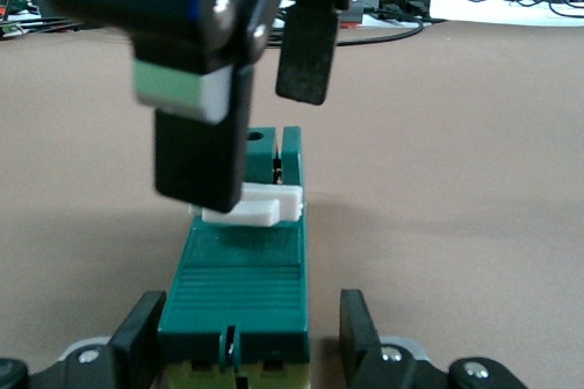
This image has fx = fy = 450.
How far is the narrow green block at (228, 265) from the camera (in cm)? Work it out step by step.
Actual size ≈ 4.2 cm
Endpoints: (177, 266), (306, 264)
Size in the image = √((306 - 177)² + (266 - 264)²) = 129 px
Distance from the camera = focal length × actual size / size in the image = 450 × 4.2 / 129 = 14.7 cm
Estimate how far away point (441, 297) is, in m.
0.173
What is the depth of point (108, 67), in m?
0.464
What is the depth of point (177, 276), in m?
0.145
